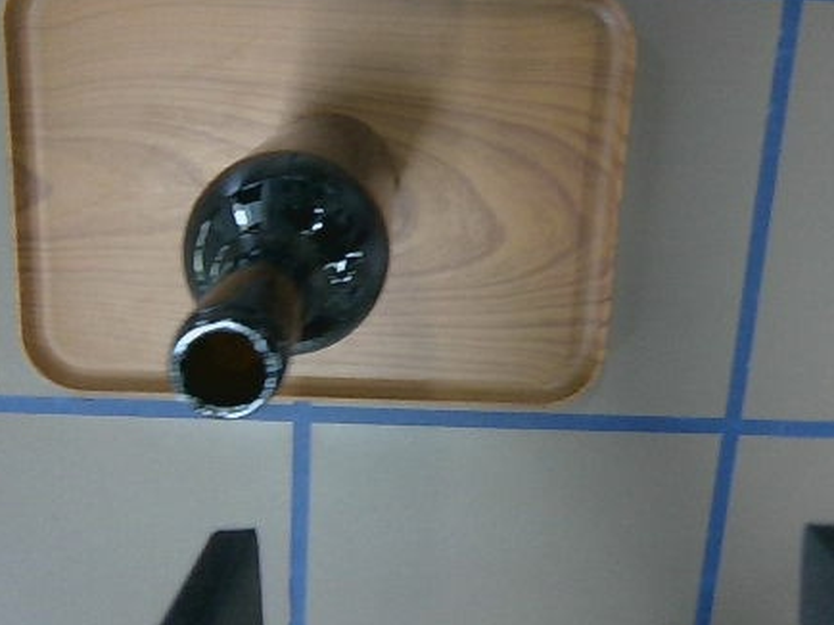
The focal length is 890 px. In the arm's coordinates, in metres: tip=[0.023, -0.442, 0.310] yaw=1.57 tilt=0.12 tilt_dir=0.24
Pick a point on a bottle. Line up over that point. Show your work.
Bottle: pixel (286, 246)
Going straight down, the gripper lands at: (461, 205)
Offset right in the image ≈ -0.062 m
Offset up in the image ≈ 0.024 m, after correcting for the viewing angle (in raw pixels, the point is below the landing spot)
Image right, in the arm's axes = (cos(yaw), sin(yaw)) = (cos(1.57), sin(1.57)) = (0.001, 1.000)
Image up, in the arm's axes = (-sin(yaw), cos(yaw)) = (-1.000, 0.001)
Move = offset right × image right + offset up × image up = -0.062 × (0.001, 1.000) + 0.024 × (-1.000, 0.001) = (-0.024, -0.062) m
Goal = tip + move = (0.023, -0.442) + (-0.024, -0.062) = (-0.001, -0.504) m
Length of the move = √((-0.024)² + (-0.062)²) = 0.066 m
Lined up to begin with (within 0.02 m)? 0.066 ≥ 0.02, so no
